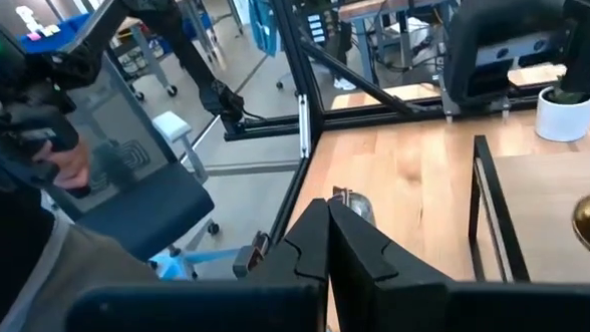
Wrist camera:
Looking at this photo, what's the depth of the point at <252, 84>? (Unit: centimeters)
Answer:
I'd say 370.7 cm.
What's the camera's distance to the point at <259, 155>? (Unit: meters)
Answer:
Somewhere near 2.462 m.
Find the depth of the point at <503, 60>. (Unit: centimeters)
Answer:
18.7 cm or so.
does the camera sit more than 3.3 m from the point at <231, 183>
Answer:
Nope.
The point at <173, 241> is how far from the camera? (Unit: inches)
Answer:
It's about 49.4 in away.
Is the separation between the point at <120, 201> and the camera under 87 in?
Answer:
Yep.
